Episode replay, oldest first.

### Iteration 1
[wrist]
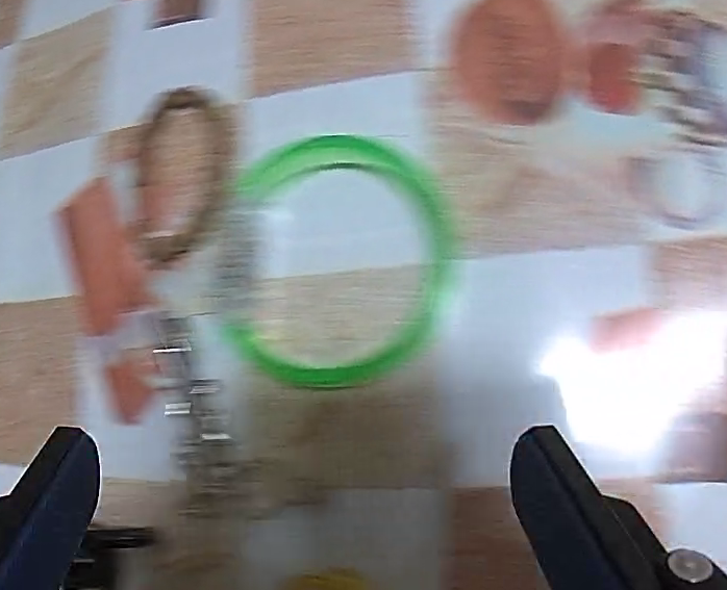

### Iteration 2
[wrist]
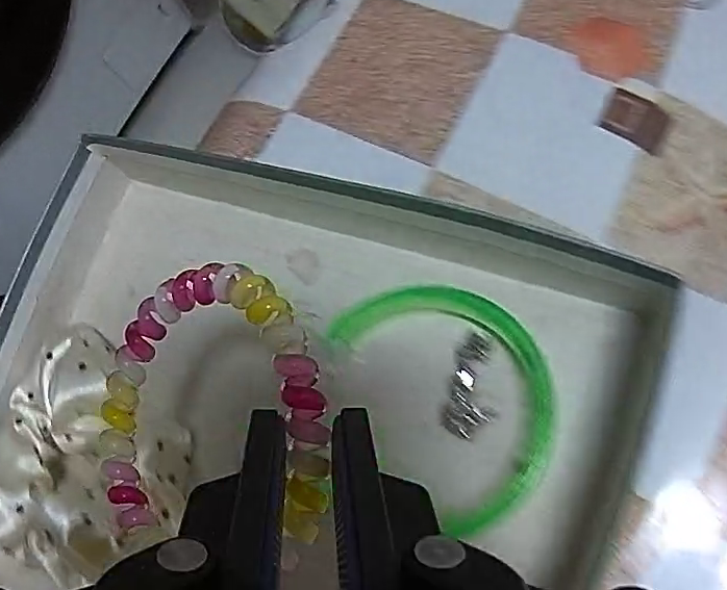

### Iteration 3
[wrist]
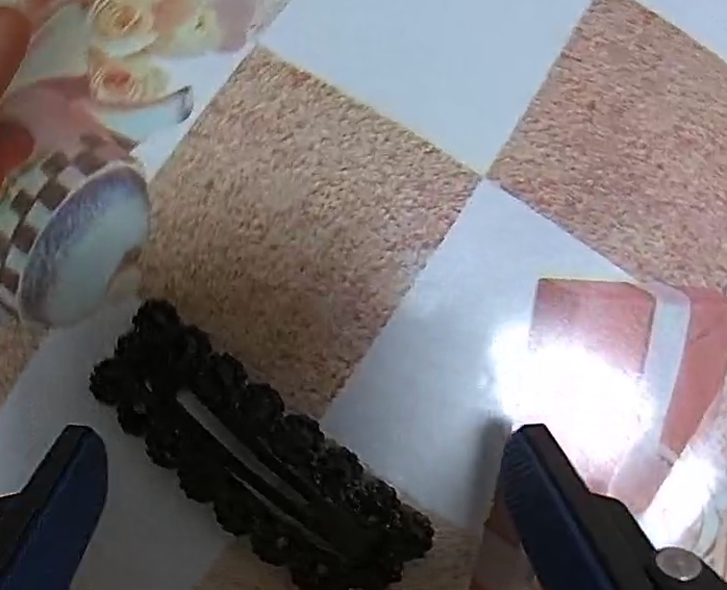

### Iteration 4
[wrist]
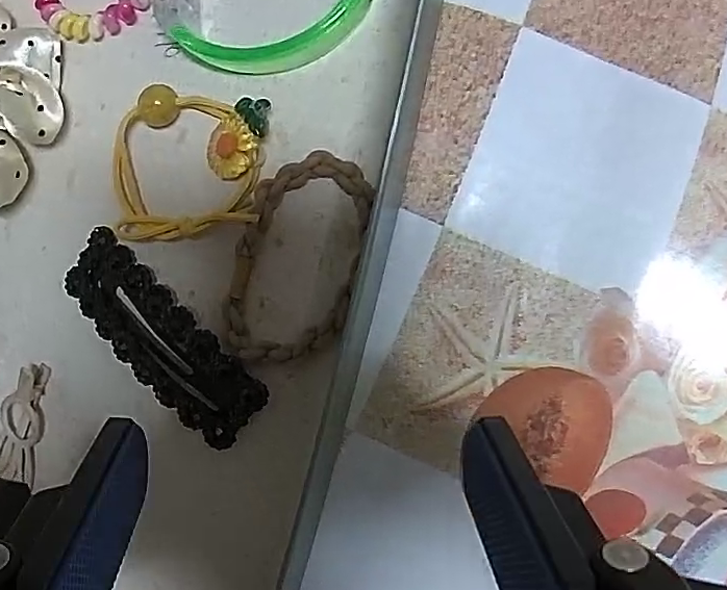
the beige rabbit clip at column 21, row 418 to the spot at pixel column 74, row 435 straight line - 26 mm.
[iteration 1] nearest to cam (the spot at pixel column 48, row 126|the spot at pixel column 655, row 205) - The spot at pixel column 655, row 205.
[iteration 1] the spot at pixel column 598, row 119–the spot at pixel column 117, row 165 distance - 175 mm.
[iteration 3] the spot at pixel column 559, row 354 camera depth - 135 mm.
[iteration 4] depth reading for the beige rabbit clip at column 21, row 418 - 213 mm.
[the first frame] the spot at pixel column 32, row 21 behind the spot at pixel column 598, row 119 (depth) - 77 mm.
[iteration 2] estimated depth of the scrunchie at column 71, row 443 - 195 mm.
